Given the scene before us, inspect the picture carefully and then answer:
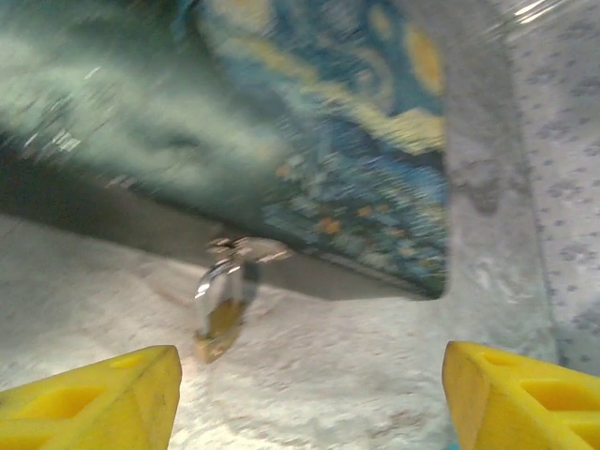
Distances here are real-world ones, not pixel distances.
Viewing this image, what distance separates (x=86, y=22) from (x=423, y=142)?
17.4cm

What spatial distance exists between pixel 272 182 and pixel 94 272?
0.320ft

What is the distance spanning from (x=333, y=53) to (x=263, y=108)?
59mm

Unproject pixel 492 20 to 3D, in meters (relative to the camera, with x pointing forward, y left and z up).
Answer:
(0.659, -0.341, 0.372)

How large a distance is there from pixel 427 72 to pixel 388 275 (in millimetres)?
145

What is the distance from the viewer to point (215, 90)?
12.6cm

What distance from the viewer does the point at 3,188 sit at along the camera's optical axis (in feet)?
0.380

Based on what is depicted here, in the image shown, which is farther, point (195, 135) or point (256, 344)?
point (256, 344)

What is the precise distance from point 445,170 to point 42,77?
20.6 cm

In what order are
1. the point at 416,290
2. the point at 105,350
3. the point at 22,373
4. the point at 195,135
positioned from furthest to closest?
1. the point at 416,290
2. the point at 105,350
3. the point at 22,373
4. the point at 195,135

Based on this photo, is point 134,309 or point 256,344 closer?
point 134,309

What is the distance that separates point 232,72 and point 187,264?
4.19 inches

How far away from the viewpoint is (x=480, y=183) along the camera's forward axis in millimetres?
479

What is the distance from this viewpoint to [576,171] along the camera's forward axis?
0.648m

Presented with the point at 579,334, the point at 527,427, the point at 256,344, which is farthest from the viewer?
the point at 579,334

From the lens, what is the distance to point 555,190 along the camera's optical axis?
0.667 m

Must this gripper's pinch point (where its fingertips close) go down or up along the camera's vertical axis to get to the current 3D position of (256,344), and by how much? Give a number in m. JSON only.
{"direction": "down", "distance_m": 0.035}

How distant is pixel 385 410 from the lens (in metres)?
0.279

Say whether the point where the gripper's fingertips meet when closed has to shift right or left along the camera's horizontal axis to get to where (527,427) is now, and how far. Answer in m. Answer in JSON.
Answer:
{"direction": "right", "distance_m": 0.036}

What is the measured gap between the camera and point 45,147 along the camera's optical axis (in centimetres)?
8.9

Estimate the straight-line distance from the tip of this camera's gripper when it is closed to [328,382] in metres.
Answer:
0.170

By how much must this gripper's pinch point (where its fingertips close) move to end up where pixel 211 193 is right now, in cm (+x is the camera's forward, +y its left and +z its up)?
(2.5, 3.1, 4.5)

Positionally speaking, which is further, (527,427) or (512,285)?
(512,285)

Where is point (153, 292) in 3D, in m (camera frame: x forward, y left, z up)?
(0.183, 0.075, -0.033)

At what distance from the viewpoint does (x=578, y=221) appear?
0.634m

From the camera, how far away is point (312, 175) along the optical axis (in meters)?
0.150

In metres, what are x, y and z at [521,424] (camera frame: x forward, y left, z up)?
(0.063, -0.037, -0.034)
